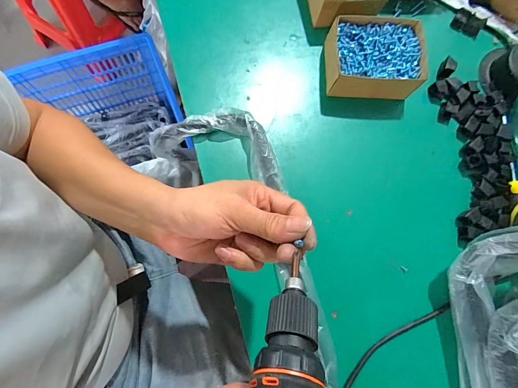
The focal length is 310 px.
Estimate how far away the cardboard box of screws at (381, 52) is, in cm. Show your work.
Endpoints: (324, 59), (427, 59)
Physical span ≈ 15.4 cm
Apparent span = 427 - 324 = 103 px
Distance = focal length · physical span / apparent span = 310 · 15.4 / 103 = 46.3 cm
